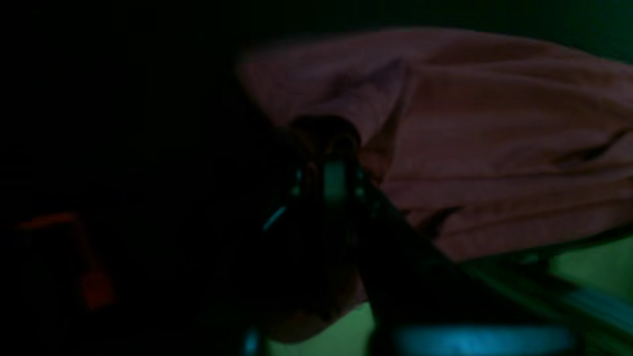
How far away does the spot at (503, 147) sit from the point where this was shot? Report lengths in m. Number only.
0.198
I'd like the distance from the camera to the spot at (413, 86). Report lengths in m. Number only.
0.166
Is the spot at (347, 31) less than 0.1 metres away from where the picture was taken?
No
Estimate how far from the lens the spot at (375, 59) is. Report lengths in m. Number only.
0.164
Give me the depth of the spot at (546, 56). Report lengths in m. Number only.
0.198
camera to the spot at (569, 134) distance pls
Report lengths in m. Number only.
0.212
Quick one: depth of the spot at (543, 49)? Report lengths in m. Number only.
0.199
